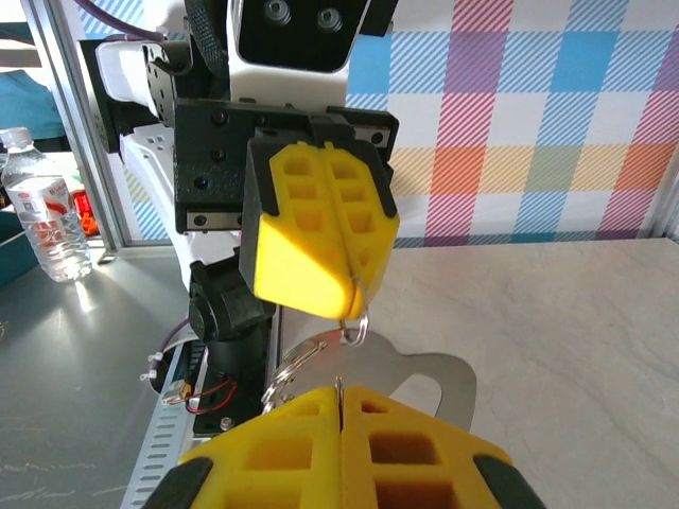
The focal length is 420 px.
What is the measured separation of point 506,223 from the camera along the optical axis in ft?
2.604

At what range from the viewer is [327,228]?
0.446 feet

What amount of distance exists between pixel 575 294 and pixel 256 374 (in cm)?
48.0

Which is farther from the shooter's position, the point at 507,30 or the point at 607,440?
the point at 507,30

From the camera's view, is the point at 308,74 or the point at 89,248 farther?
the point at 89,248

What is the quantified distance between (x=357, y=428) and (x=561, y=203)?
32.87 inches

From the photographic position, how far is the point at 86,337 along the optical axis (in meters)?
0.542

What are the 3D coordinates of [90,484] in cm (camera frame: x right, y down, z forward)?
(-22.5, 21.0, 38.0)

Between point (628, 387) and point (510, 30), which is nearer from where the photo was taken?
point (628, 387)

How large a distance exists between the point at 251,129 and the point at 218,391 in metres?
0.362

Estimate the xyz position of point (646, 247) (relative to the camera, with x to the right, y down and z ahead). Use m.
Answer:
(0.557, -0.015, 0.737)

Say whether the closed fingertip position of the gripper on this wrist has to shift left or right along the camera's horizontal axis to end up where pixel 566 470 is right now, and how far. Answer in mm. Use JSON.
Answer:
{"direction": "right", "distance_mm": 218}

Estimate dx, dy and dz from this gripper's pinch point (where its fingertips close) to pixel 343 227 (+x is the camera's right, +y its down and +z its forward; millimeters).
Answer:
(1, -44, 45)

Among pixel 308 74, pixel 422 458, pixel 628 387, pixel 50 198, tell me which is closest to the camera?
pixel 422 458

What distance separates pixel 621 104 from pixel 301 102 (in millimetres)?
724

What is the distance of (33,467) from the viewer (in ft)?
1.291

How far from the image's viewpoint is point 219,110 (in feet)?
0.519

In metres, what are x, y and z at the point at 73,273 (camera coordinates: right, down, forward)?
(-0.405, 0.027, 0.643)

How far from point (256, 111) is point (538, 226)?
2.524 feet

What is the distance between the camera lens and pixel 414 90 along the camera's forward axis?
648 millimetres

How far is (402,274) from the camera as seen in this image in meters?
0.668

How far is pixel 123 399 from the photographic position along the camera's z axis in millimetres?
460

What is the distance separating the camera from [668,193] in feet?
2.534

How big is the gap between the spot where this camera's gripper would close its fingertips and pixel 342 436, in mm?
24

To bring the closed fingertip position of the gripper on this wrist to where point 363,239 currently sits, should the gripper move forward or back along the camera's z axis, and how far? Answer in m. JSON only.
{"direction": "forward", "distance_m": 0.045}

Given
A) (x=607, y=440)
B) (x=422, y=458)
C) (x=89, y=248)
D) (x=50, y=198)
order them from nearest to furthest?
(x=422, y=458), (x=607, y=440), (x=50, y=198), (x=89, y=248)

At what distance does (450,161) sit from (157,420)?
0.583 m
